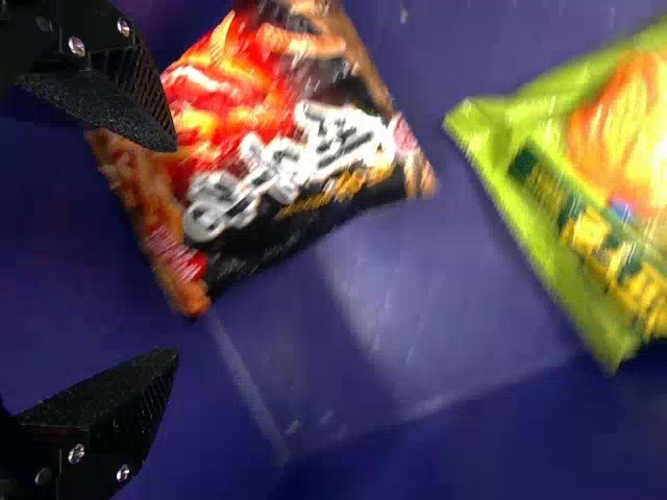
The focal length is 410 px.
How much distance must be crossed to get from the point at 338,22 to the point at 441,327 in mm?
204

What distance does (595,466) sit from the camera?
175 millimetres

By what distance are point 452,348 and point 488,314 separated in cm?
3.4

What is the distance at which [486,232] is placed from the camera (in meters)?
0.261

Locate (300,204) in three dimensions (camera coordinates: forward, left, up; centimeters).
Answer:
(26.5, 2.4, 2.8)

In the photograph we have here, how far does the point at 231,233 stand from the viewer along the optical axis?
0.274 m

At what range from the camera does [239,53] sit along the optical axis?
24.7 centimetres

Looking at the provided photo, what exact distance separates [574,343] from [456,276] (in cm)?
8.1

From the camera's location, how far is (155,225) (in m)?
0.282

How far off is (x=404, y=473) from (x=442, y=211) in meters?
0.162

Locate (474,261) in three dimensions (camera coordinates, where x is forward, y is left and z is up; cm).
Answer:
(26.5, -8.8, -0.9)

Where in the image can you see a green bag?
[595, 198]

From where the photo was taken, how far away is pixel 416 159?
0.253 metres

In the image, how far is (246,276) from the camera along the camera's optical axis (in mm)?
293

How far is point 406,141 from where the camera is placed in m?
0.252
